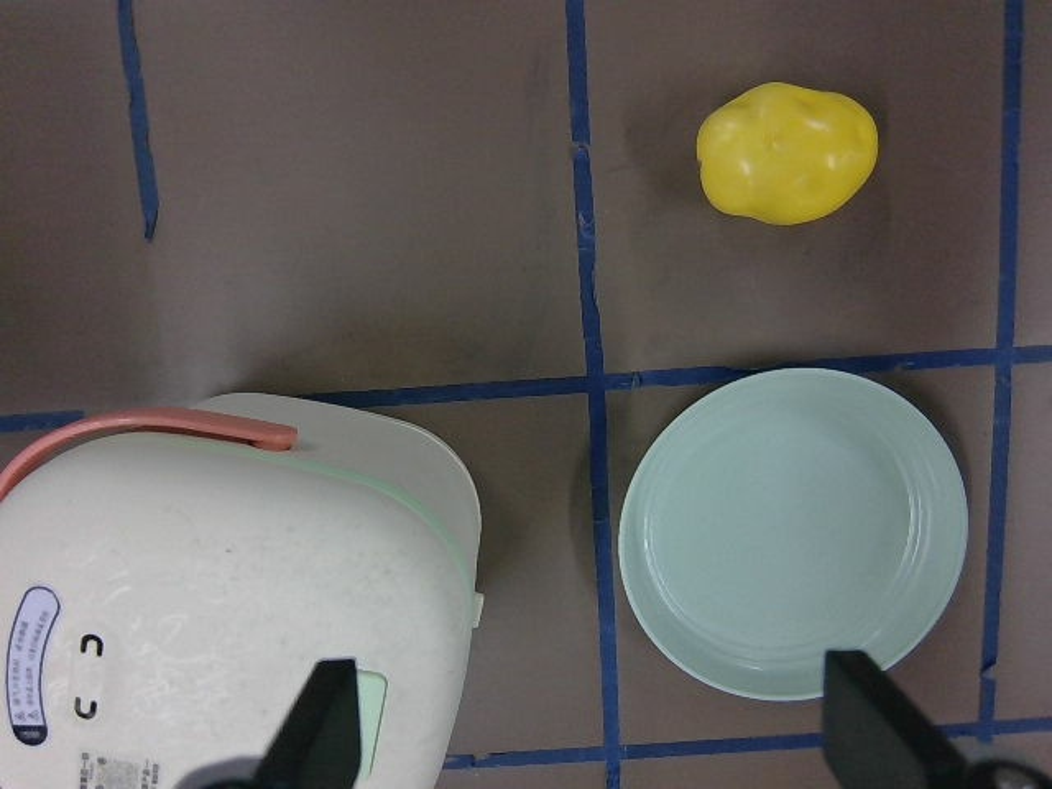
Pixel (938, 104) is 0 cm above the table.
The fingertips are 29 cm off the table.
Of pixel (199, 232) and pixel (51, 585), pixel (51, 585) is higher.
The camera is 44 cm above the table.
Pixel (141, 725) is 19 cm above the table.
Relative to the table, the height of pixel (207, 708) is 19 cm.
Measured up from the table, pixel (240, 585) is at 18 cm.
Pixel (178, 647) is 19 cm above the table.
